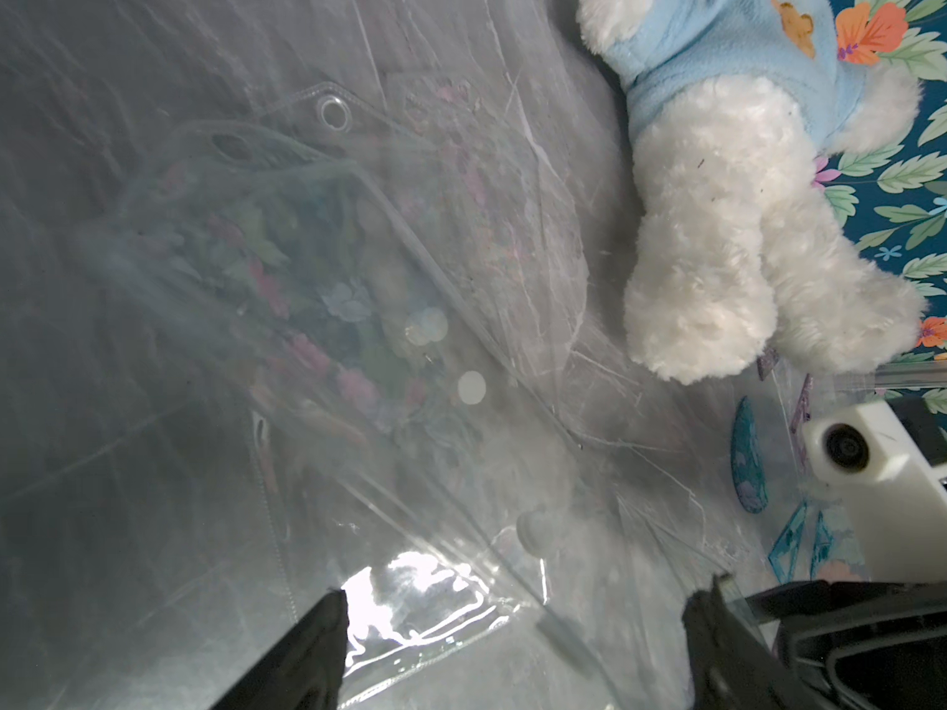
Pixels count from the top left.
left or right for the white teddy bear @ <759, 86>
right
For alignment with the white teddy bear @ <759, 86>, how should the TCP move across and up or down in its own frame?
right 0.116 metres, up 0.115 metres
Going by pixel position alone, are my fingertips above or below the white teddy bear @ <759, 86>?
below
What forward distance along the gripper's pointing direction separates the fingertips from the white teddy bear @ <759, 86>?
approx. 0.182 metres
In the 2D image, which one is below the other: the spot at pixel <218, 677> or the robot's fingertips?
the spot at pixel <218, 677>
